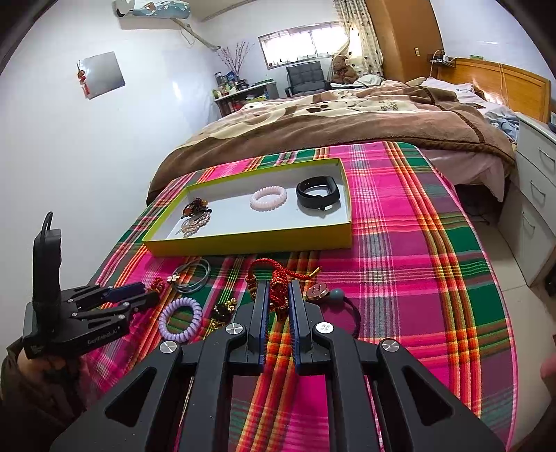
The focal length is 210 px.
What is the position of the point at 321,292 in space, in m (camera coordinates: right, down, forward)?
(0.037, 0.048, 0.167)

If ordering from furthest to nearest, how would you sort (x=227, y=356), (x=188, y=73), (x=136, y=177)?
(x=188, y=73)
(x=136, y=177)
(x=227, y=356)

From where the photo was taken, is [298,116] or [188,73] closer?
[298,116]

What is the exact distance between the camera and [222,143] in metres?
0.849

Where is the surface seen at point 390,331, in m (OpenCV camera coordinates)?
(0.086, 0.074, 0.132)

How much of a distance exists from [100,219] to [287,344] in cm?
154.9

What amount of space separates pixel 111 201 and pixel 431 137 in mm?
1825

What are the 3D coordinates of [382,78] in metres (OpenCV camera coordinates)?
(1.297, -1.887, 1.861)

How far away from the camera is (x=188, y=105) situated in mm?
1891

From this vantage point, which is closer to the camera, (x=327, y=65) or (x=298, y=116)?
(x=298, y=116)

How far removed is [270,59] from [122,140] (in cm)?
223.2

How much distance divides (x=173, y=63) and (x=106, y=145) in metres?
1.299

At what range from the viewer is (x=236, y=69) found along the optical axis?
90.95 inches

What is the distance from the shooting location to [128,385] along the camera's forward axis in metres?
0.042

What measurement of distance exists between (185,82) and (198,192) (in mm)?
2318

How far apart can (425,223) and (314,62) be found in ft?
9.347

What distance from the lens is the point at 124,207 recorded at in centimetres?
129.9

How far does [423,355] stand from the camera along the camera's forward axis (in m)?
0.107

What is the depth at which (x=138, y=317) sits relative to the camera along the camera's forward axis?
20.4 cm

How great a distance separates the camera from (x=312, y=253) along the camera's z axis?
0.213 meters

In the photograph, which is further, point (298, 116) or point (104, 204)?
point (104, 204)

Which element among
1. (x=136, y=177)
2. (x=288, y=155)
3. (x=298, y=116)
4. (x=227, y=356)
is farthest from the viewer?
(x=136, y=177)

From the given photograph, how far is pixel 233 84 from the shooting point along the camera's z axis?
235.6cm
